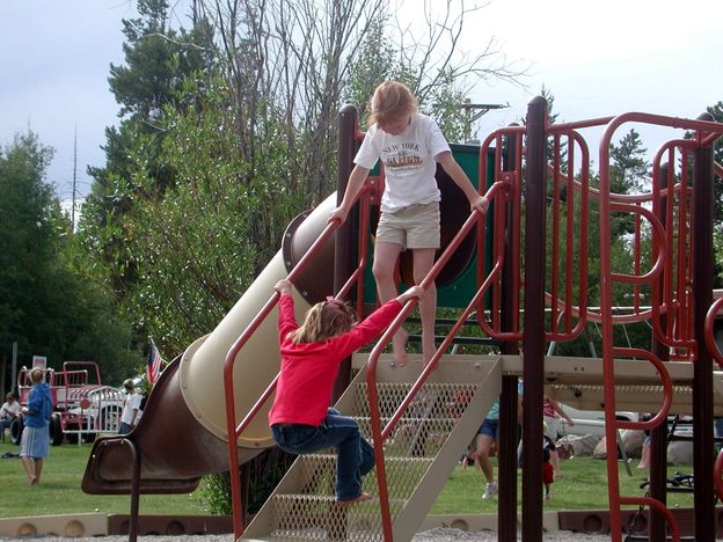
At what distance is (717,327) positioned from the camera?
9658 millimetres

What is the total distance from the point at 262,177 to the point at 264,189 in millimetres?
143

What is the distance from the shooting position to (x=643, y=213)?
612cm

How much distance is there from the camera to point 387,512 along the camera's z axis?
5047 millimetres

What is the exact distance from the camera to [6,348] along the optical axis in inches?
1914

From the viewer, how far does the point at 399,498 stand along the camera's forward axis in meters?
5.58

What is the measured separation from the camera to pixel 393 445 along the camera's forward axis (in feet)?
19.4

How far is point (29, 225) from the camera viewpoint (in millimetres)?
51525

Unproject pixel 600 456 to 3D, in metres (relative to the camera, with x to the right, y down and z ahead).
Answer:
(4.61, 3.58, 23.75)

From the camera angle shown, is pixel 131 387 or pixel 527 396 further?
pixel 131 387

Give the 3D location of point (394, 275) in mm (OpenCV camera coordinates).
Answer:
(173, 21, 6457)

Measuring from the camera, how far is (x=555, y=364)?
6024 millimetres

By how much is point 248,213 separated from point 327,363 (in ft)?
24.3

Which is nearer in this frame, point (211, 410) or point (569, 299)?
point (569, 299)

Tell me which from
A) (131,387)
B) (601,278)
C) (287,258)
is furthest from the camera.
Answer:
(131,387)

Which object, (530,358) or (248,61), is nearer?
(530,358)

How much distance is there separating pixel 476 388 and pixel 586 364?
2.01ft

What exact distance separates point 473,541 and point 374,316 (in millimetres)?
5661

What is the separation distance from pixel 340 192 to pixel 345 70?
7.06 m

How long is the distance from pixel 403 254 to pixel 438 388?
1.12 m

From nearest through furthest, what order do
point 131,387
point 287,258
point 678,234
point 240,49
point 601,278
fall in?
point 601,278, point 678,234, point 287,258, point 240,49, point 131,387

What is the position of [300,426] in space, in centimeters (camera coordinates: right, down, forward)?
(-26, 67, 528)

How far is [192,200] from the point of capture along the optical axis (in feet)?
41.8
